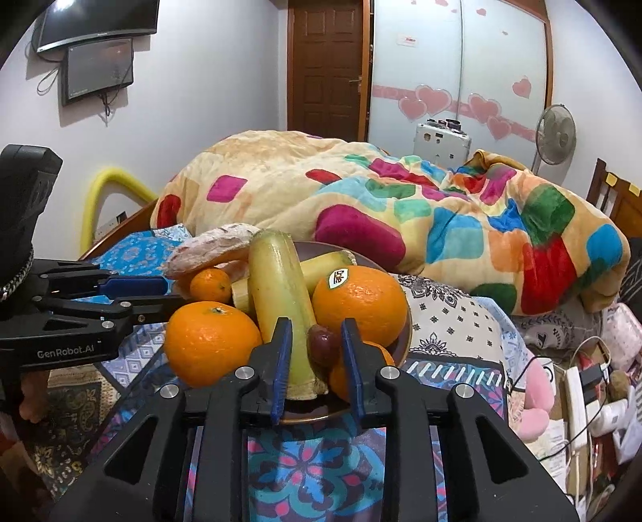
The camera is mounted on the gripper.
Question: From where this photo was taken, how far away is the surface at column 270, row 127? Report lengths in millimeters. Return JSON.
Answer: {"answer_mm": 2318}

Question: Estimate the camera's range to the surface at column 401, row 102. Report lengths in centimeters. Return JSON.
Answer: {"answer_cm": 148.6}

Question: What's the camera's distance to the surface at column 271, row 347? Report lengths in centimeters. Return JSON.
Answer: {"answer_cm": 9.5}

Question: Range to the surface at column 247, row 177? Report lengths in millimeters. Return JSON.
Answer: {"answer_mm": 545}

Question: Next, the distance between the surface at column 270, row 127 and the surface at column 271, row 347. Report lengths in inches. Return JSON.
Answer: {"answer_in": 107.0}

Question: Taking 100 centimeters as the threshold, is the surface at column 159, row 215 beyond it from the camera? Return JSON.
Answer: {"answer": false}

